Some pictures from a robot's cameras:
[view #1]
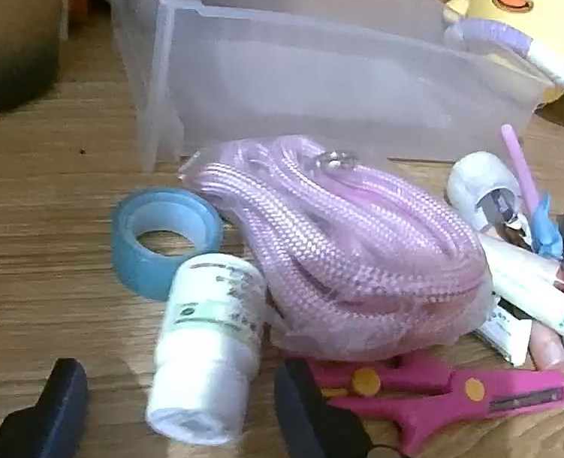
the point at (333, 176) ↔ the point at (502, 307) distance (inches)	3.7
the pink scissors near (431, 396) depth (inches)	5.9
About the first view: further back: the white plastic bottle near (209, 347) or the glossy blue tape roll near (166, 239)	glossy blue tape roll
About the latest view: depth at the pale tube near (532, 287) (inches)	6.8
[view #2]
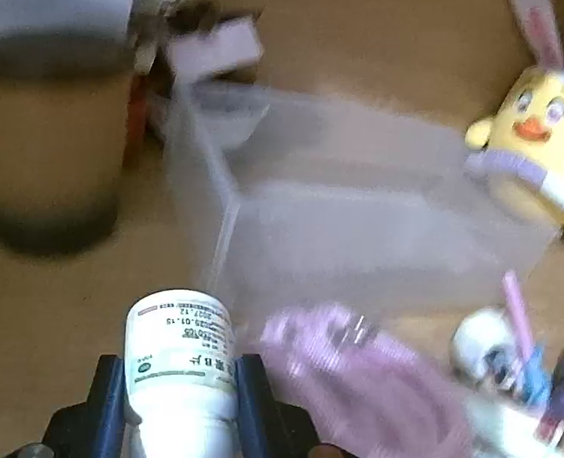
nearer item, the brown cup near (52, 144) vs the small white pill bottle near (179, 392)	small white pill bottle
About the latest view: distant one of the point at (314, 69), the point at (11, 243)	point at (314, 69)
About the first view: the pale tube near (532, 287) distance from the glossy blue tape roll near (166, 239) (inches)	5.9
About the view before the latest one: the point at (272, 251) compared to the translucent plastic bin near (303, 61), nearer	point at (272, 251)
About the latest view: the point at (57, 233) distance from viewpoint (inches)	9.0
